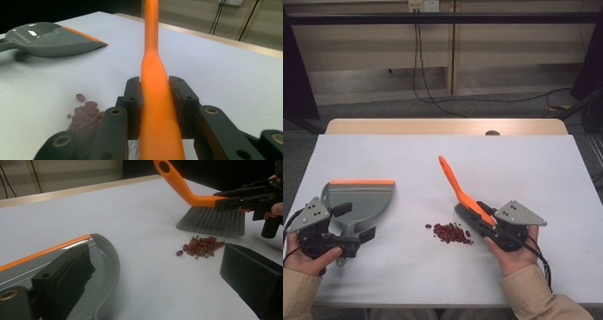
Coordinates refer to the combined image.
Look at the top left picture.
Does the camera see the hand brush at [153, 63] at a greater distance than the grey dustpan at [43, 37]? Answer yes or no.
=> No
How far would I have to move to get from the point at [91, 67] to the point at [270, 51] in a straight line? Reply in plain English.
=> Around 42.7cm.
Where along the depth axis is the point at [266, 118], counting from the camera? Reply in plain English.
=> That's 17.3cm.
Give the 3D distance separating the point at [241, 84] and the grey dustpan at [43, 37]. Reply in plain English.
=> Around 42.2cm, point to point.
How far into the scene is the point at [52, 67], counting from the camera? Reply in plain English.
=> Maybe 25.0cm.
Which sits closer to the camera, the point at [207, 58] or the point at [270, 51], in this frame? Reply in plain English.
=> The point at [207, 58] sits closer.
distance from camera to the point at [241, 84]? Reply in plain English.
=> Maybe 22.3cm.
